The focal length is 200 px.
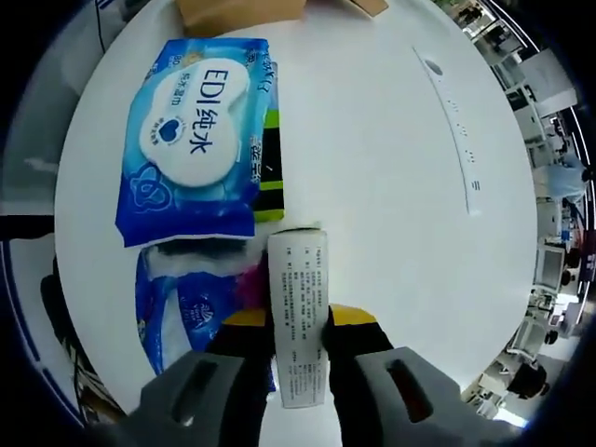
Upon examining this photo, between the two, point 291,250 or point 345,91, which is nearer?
point 291,250

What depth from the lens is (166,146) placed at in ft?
0.32

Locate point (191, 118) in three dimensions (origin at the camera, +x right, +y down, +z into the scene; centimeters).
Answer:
(-7.0, -6.6, 10.2)

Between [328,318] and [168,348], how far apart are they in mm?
96

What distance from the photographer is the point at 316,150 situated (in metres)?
0.16

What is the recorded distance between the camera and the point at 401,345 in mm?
163

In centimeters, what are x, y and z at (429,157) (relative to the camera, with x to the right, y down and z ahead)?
(14.6, -6.9, 17.6)

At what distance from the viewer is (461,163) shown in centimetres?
18.6

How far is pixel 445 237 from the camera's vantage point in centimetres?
17.5

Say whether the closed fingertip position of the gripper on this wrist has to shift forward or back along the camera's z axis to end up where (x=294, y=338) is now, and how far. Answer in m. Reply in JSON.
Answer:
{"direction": "back", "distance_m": 0.047}

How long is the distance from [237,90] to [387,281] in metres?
0.20

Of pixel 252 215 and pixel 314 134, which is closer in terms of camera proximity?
pixel 252 215

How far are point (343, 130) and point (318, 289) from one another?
0.14 metres

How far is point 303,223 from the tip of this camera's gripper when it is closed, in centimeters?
5.8

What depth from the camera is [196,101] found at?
10.3 cm

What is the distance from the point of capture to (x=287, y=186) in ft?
0.50

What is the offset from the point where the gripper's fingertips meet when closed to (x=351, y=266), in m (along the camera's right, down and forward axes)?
(0.033, -0.017, 0.029)

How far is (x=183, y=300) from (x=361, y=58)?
11.50 inches

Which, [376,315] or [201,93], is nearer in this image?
[201,93]

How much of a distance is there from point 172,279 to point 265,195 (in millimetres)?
87

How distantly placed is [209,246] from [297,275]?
2.16 inches

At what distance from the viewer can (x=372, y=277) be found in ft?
0.52

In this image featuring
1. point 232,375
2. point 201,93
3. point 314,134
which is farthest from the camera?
point 314,134

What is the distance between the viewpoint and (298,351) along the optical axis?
0.08m

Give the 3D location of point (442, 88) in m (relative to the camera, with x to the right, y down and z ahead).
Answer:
(0.229, -0.210, 0.194)

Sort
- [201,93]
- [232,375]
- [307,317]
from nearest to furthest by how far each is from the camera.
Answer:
[232,375] → [307,317] → [201,93]

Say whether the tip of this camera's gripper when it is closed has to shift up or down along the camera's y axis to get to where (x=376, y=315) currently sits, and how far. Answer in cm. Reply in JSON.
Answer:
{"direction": "down", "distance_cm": 3.4}
